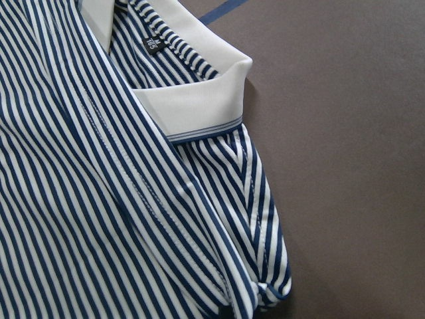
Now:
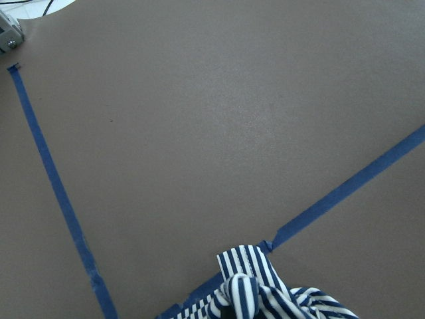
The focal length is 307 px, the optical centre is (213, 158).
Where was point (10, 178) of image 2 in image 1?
out of view
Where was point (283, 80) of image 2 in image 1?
out of view
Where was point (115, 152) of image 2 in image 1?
out of view
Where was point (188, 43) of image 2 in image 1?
out of view
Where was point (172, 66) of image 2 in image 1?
out of view
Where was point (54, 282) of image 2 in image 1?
out of view
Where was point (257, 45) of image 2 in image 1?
out of view
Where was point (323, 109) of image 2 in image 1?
out of view
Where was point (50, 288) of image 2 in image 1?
out of view
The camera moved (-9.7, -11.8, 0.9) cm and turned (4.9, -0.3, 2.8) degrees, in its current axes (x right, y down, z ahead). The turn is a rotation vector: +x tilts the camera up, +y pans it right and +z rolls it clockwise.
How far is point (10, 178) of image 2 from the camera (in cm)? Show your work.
Same point in image 1: out of view, so can't triangulate
Depth ~ 30.5 cm
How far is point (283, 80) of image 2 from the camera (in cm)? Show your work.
Same point in image 1: out of view, so can't triangulate
Depth ~ 28.9 cm
